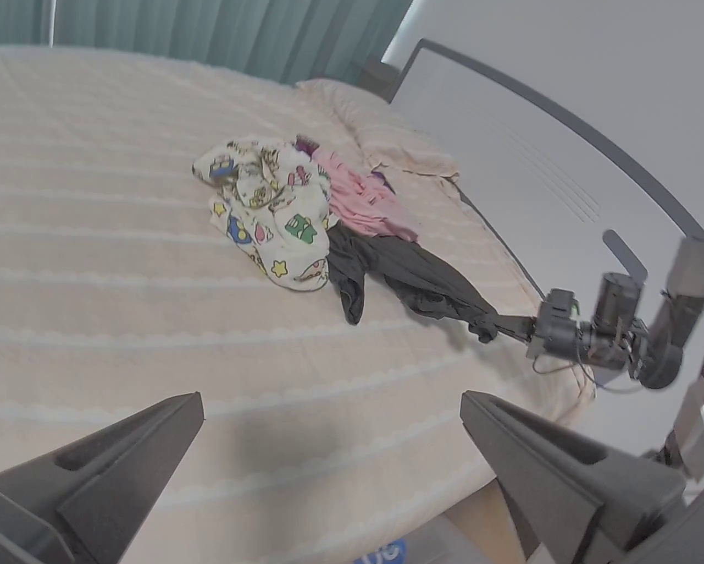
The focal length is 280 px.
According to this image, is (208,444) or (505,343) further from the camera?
(505,343)

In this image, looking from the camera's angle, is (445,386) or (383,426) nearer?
(383,426)

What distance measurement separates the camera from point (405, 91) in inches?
46.86

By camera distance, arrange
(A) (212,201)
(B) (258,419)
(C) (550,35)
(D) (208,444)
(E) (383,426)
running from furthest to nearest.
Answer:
(C) (550,35) → (A) (212,201) → (E) (383,426) → (B) (258,419) → (D) (208,444)

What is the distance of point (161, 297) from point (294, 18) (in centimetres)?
155.6

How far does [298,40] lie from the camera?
1.184 m

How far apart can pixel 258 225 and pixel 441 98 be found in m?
1.054

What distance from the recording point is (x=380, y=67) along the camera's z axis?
1.324 m

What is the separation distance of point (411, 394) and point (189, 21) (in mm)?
1700

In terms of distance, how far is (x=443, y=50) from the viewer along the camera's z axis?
98.2 centimetres

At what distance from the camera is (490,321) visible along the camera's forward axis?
0.401 metres

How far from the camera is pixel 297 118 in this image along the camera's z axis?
2.685 feet

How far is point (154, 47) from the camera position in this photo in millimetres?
917

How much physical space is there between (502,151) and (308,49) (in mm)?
1184

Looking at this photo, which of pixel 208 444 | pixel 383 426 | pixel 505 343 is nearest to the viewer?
pixel 208 444

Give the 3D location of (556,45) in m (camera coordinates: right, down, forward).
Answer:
(0.676, -0.728, 0.617)

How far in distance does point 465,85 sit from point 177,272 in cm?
116.8

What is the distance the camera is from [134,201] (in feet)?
1.125

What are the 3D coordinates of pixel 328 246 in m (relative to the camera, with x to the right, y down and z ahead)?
(-0.034, -0.050, 0.406)

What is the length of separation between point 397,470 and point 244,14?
1.738 meters

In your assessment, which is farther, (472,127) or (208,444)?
(472,127)

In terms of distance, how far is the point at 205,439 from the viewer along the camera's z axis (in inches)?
8.95

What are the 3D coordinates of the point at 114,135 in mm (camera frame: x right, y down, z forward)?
(-464, -281, 403)
